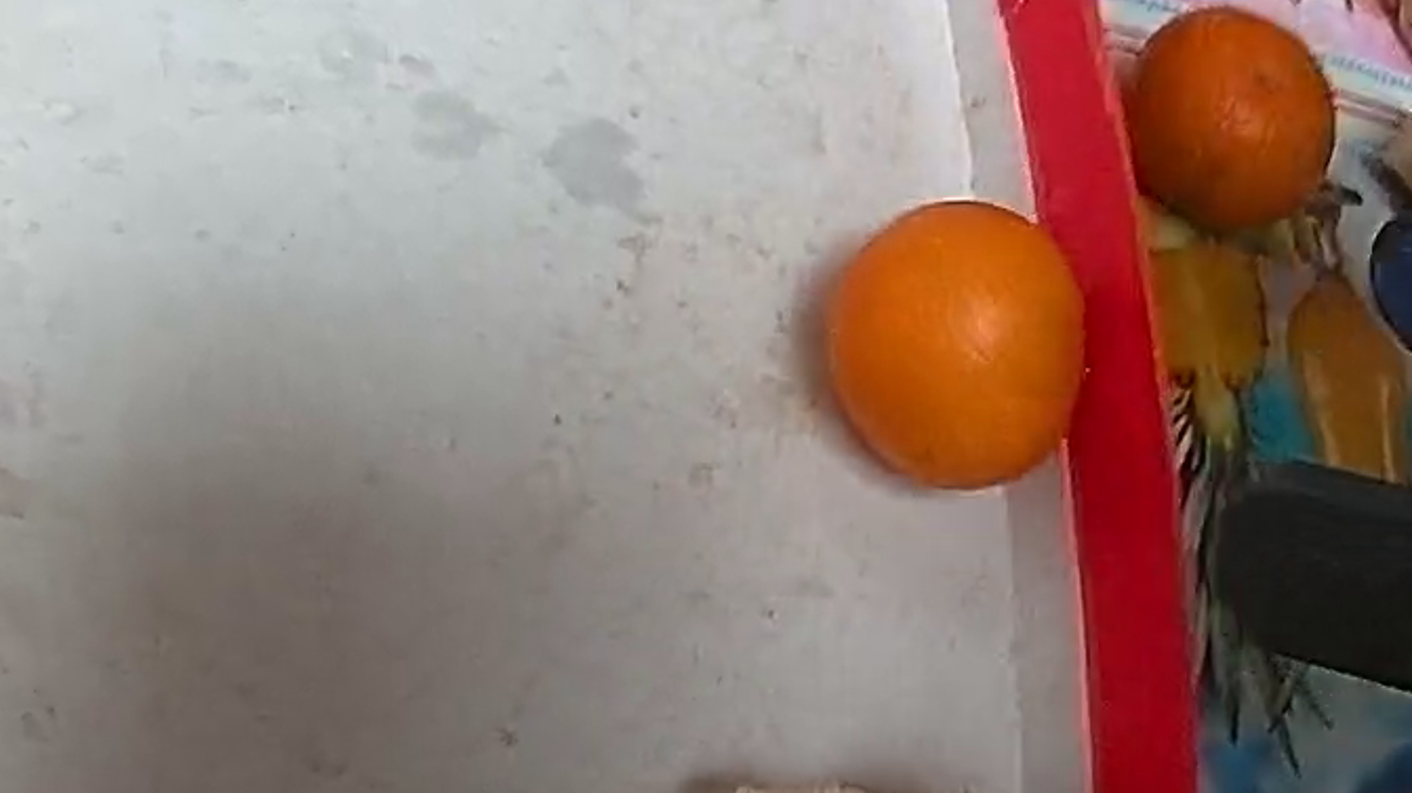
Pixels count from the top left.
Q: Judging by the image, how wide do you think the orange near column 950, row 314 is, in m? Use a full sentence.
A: The orange near column 950, row 314 is approximately 0.032 metres in width.
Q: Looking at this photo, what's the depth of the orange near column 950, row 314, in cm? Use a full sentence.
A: Measured from the camera, the orange near column 950, row 314 is 14.9 centimetres away.
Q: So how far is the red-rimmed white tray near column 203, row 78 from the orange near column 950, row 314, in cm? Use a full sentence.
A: The direct distance between the red-rimmed white tray near column 203, row 78 and the orange near column 950, row 314 works out to 9.8 centimetres.
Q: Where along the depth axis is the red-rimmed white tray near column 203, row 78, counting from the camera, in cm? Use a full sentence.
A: In this image, the depth of the red-rimmed white tray near column 203, row 78 is roughly 15.0 centimetres.
